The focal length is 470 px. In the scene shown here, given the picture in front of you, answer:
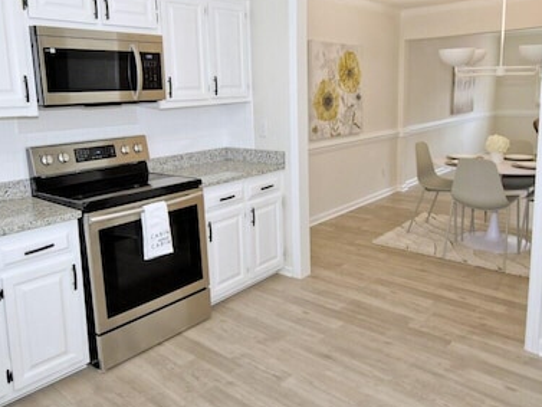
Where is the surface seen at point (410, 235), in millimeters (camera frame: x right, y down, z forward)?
(1378, 300, 4670)

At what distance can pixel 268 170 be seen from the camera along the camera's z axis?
343 centimetres

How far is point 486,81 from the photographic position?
9215mm

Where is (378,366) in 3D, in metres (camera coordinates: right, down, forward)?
(0.58, 0.87, 2.61)

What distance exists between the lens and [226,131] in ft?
12.7

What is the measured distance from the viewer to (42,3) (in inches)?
92.1

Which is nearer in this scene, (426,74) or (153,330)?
(153,330)

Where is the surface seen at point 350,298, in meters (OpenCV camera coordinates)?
(0.56, 0.66, 3.39)

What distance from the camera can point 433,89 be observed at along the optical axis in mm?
7016

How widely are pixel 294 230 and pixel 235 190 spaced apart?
0.70 metres

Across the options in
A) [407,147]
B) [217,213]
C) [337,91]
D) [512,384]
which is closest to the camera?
[512,384]

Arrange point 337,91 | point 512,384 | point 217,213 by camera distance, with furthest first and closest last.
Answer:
1. point 337,91
2. point 217,213
3. point 512,384

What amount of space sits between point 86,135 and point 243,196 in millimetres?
1106

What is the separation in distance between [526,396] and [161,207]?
2072 mm

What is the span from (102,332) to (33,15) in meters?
1.69

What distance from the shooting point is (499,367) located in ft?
8.43

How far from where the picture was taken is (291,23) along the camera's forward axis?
3284 millimetres

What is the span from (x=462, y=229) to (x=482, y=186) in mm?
881

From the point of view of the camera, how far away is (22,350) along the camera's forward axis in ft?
7.47

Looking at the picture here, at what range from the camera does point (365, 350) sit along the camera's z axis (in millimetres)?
2760

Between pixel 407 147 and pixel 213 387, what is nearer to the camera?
pixel 213 387

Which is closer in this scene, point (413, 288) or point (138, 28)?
point (138, 28)

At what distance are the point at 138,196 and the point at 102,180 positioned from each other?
503 mm
